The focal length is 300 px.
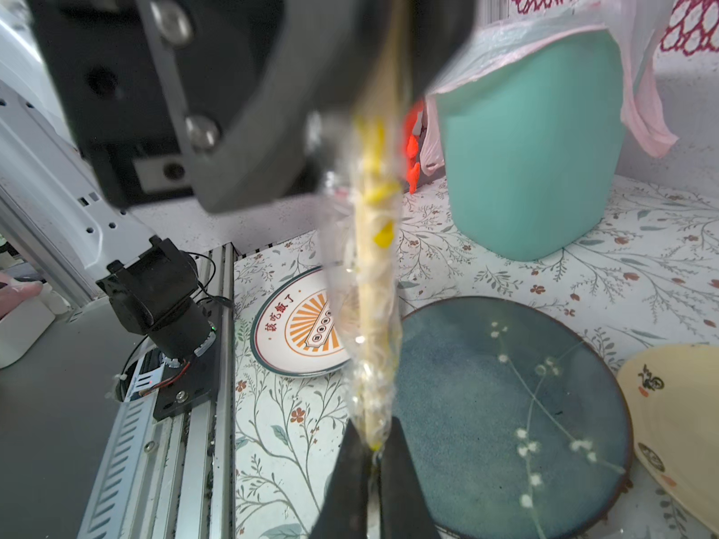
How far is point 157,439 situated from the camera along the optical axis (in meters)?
0.34

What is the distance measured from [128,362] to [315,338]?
290 millimetres

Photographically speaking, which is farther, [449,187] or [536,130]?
[449,187]

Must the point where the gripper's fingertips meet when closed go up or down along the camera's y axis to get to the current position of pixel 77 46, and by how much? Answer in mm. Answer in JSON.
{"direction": "up", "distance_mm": 98}

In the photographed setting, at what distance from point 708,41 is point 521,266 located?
1.310ft

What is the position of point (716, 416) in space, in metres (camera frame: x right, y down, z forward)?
(0.275, 0.105, 0.220)

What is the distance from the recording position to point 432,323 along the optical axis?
1.122ft

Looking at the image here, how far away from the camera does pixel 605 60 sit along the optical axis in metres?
0.27

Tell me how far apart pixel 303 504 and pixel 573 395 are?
24.2 centimetres

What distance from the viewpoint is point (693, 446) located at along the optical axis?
0.691 feet

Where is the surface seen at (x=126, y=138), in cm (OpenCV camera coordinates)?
(-6.3, -3.3, 8.4)

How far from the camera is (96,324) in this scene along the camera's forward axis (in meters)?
0.57

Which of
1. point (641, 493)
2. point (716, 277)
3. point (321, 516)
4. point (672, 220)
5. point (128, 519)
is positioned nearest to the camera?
point (321, 516)

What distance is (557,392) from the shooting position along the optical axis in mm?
257

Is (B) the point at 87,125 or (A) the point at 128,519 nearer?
(B) the point at 87,125

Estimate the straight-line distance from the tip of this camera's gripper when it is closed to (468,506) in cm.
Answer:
17.0

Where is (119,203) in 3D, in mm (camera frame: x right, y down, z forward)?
(-72, -19, 94)

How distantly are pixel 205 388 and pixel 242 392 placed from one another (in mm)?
45

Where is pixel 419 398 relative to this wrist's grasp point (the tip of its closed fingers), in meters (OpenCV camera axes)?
(0.053, 0.066, 0.192)

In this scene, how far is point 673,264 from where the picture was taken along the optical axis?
344 mm

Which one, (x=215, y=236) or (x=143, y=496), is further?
(x=215, y=236)

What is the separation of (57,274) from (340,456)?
0.78 m

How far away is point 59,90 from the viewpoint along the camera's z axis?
0.07 m

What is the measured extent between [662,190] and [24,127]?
798mm

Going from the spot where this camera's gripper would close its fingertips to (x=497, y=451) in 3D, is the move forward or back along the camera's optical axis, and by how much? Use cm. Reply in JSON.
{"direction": "forward", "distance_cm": 14.1}

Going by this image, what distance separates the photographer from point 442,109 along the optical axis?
1.288ft

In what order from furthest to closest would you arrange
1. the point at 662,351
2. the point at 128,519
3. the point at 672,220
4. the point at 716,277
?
the point at 672,220
the point at 716,277
the point at 128,519
the point at 662,351
